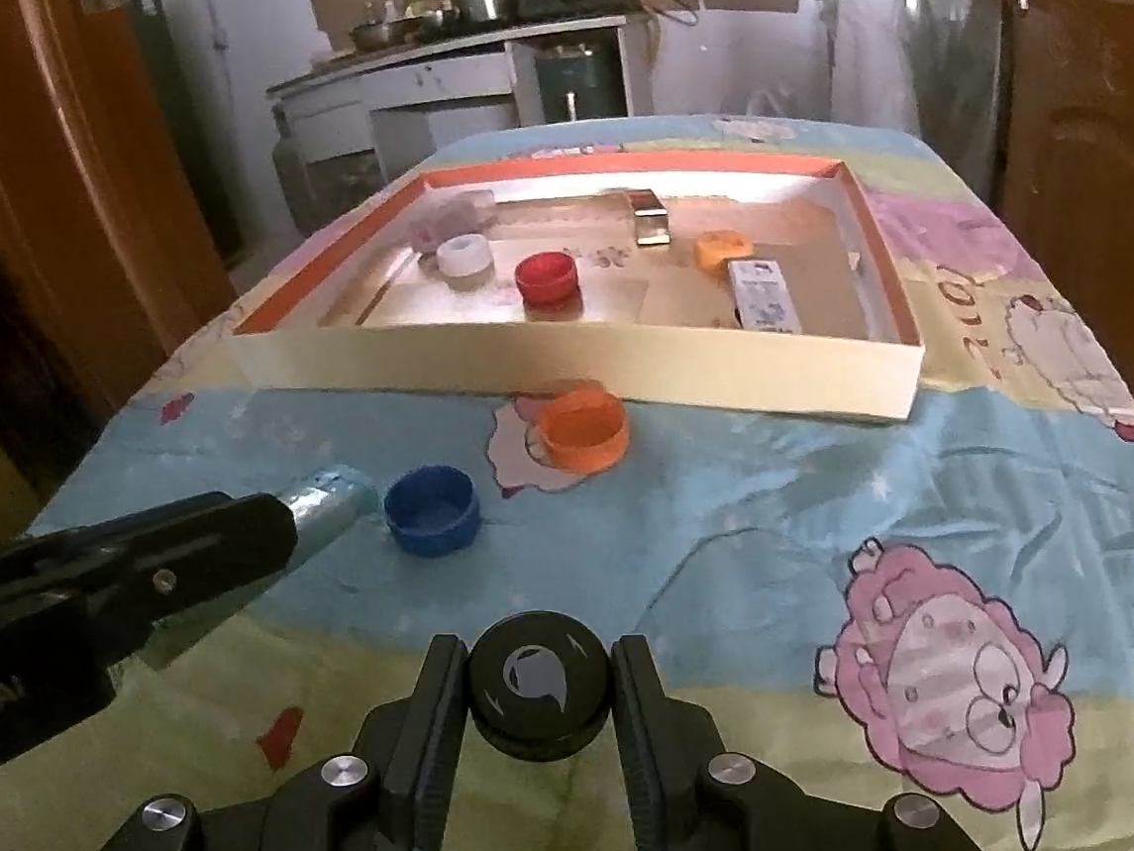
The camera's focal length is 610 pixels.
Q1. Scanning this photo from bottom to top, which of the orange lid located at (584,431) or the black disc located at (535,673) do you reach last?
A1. the orange lid

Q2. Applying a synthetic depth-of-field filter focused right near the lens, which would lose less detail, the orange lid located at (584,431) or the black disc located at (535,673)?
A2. the black disc

